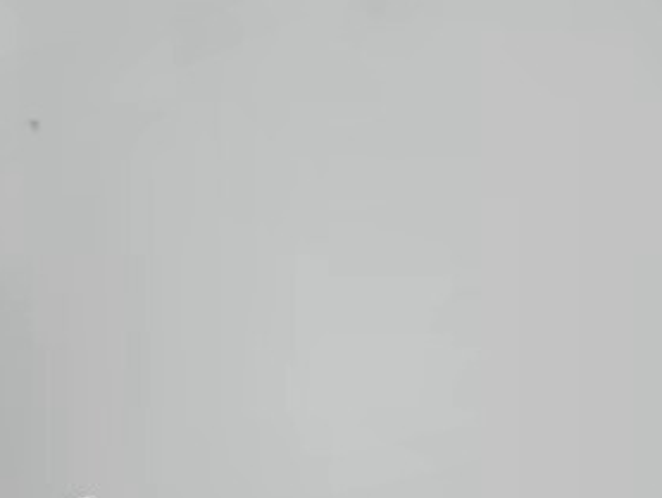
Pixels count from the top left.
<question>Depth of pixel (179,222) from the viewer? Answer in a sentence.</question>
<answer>From the lens, pixel (179,222) is about 18.5 cm away.</answer>
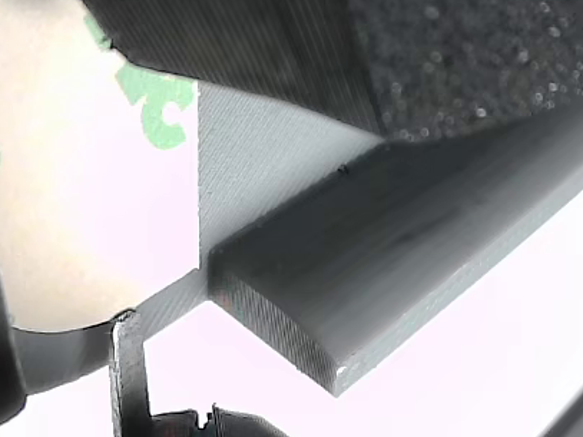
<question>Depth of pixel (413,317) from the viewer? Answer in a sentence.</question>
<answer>From the lens, pixel (413,317) is about 11.9 cm away.</answer>
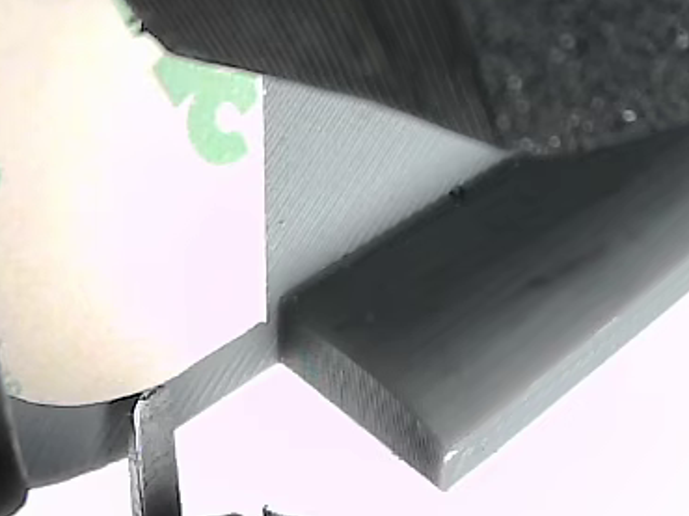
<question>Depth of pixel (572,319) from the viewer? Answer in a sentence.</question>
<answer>From the lens, pixel (572,319) is about 12.0 cm away.</answer>
